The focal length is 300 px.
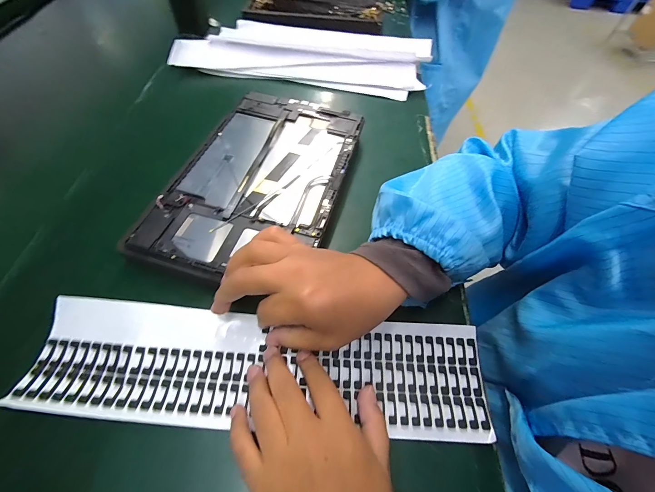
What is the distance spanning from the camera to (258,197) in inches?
10.94

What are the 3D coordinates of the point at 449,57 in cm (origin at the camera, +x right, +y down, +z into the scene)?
(31.2, -48.0, 75.9)

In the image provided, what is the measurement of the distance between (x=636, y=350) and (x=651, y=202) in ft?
0.230

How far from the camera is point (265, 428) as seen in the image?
0.171 m

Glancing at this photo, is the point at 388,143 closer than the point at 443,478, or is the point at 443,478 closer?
the point at 443,478

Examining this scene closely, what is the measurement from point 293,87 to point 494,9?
632 millimetres

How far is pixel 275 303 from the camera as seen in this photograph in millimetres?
191

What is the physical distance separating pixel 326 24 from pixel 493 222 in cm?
47.1

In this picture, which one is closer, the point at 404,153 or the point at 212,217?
the point at 212,217

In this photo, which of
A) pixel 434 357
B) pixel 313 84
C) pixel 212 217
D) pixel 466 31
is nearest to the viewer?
pixel 434 357

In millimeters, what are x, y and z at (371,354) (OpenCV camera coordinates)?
(34, 83, 228)

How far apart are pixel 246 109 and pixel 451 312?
0.308m

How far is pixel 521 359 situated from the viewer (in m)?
0.204

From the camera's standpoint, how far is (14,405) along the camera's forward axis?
186mm

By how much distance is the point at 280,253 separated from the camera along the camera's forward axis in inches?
8.00

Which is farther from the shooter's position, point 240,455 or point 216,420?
point 216,420

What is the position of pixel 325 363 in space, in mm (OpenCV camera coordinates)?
(-2, 89, 225)

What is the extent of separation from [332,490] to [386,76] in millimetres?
476

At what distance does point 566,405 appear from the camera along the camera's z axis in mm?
168

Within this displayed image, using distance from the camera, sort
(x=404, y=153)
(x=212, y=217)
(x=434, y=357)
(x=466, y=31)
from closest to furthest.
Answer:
(x=434, y=357)
(x=212, y=217)
(x=404, y=153)
(x=466, y=31)

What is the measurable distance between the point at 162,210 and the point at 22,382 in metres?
0.148

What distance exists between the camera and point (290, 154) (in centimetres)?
31.2

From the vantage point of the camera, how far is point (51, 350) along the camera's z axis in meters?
0.213
